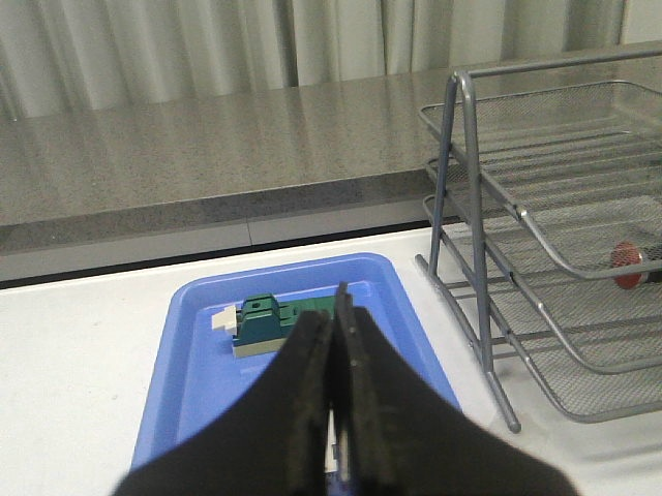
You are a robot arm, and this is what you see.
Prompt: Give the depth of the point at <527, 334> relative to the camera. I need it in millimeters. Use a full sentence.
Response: The range from the camera to the point at <527, 334> is 502 millimeters.

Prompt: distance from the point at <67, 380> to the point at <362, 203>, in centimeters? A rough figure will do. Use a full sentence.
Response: The point at <362, 203> lies at a distance from the point at <67, 380> of about 41 centimeters.

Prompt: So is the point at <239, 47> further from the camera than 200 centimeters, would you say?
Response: No.

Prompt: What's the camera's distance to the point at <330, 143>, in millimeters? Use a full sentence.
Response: The point at <330, 143> appears at a camera distance of 824 millimeters.

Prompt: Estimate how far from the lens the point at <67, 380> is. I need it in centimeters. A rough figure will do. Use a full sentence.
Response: The camera sees the point at <67, 380> at a depth of 53 centimeters.

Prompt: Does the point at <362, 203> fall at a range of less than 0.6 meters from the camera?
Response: No.

